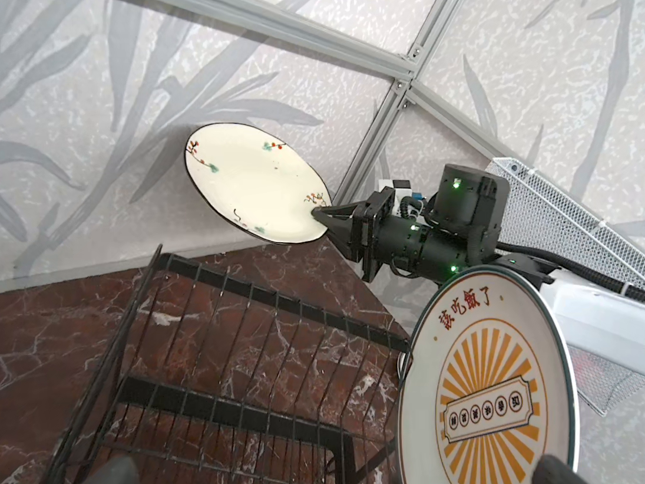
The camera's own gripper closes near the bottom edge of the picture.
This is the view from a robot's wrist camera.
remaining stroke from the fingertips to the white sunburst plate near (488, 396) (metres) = 0.150
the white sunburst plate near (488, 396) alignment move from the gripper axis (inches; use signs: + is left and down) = [-4.4, 5.0]
